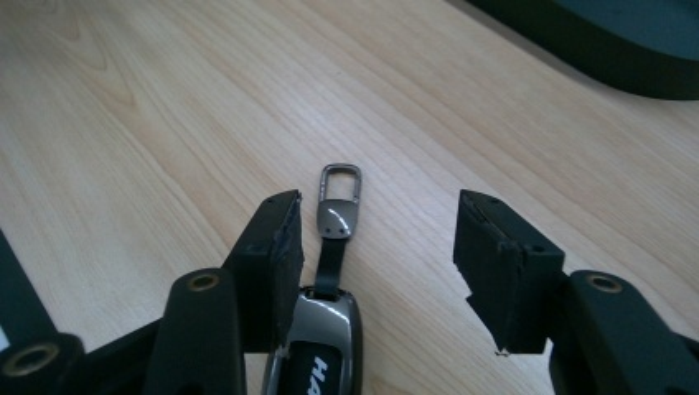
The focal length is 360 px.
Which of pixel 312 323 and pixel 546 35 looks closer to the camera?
pixel 312 323

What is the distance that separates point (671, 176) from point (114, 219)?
296mm

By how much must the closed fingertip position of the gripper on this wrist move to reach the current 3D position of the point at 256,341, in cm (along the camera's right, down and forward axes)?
(-2.9, 2.4, -3.6)

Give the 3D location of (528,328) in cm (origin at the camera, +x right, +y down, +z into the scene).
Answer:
(3.8, 2.8, 7.5)

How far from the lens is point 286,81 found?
221 millimetres

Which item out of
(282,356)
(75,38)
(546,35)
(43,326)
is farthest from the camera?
(75,38)

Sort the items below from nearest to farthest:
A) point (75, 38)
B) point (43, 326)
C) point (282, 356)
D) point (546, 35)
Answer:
point (282, 356), point (43, 326), point (546, 35), point (75, 38)

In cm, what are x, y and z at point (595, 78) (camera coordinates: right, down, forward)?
(14.2, -6.9, 20.4)

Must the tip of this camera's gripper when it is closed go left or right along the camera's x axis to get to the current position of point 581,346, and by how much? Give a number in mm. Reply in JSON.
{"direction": "right", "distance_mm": 30}

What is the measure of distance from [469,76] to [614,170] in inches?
3.64

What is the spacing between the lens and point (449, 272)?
0.174 metres

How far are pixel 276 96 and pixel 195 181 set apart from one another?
70mm

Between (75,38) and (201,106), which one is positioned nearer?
(201,106)

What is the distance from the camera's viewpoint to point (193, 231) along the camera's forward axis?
0.191 m

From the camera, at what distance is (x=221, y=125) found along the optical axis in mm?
213

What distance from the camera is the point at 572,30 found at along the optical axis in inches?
7.62

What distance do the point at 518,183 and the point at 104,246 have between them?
223mm

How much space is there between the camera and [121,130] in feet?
0.715

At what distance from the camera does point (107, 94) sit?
0.229 m

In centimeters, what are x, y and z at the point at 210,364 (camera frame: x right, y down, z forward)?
(-1.9, 2.3, 5.0)

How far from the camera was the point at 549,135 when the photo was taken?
0.195 meters

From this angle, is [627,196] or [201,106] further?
[201,106]

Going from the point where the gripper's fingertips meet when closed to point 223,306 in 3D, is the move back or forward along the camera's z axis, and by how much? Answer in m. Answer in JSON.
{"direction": "back", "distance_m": 0.051}

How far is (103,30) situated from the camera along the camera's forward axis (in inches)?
9.84

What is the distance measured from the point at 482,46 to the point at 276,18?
0.135m

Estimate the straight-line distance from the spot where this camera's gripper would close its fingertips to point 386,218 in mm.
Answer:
74

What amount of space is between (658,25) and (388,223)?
0.668 ft
